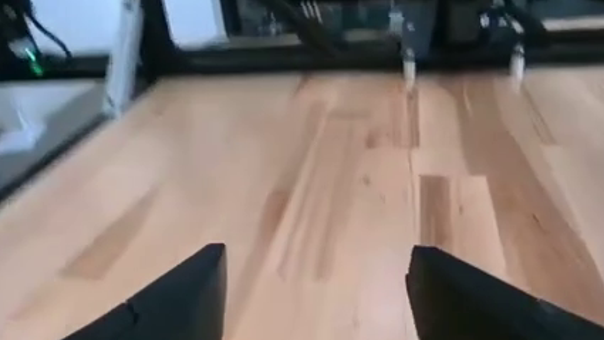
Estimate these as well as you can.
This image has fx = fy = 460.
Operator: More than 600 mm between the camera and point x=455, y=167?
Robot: no
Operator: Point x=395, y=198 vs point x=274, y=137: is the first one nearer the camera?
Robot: yes
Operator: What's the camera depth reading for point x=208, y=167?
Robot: 376 mm
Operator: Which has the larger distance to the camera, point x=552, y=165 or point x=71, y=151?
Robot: point x=71, y=151
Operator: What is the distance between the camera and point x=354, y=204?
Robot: 313 mm
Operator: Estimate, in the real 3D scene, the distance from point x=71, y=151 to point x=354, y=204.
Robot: 281 mm
